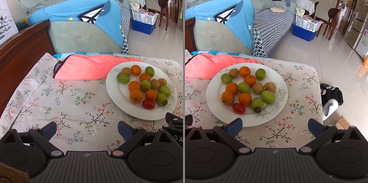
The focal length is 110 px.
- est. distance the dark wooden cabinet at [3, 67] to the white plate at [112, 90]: 12.8 inches
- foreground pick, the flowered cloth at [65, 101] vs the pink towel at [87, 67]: The flowered cloth
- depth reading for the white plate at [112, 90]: 10.0 inches
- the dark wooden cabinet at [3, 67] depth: 9.0 inches
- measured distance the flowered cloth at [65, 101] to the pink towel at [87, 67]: 4.7 inches
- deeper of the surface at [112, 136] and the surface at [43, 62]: The surface at [43, 62]
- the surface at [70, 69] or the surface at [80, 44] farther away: The surface at [80, 44]
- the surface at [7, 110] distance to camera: 9.2 inches
